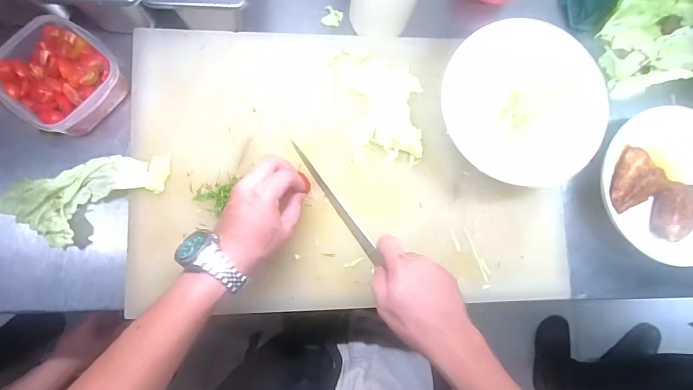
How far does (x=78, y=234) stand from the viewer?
1.492 ft

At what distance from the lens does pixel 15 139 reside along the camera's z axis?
0.458 meters

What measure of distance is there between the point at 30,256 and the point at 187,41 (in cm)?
32.1

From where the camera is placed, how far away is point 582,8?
1.760ft

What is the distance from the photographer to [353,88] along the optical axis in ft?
1.563

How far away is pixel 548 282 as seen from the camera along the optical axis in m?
0.479

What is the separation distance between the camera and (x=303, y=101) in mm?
472

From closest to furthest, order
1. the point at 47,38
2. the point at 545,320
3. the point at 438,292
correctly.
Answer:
the point at 438,292, the point at 47,38, the point at 545,320

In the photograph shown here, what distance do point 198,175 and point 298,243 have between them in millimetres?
146

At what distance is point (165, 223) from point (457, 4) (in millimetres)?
517

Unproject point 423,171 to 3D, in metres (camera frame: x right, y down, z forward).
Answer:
(0.100, -0.030, 0.484)

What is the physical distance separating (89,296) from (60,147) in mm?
186

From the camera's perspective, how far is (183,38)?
46.2 centimetres

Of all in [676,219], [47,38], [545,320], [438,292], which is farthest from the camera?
[545,320]

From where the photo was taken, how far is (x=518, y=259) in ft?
1.582

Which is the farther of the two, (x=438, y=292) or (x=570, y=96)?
(x=570, y=96)

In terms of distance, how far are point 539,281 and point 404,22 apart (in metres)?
0.384

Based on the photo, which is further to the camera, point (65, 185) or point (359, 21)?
point (359, 21)

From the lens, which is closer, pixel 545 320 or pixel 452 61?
pixel 452 61

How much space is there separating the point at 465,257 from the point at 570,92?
0.790 feet

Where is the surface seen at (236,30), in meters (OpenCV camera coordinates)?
(-0.141, -0.210, 0.478)

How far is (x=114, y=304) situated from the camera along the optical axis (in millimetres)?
451

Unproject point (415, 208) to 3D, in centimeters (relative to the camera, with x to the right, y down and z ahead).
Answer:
(8.9, 1.8, 48.0)
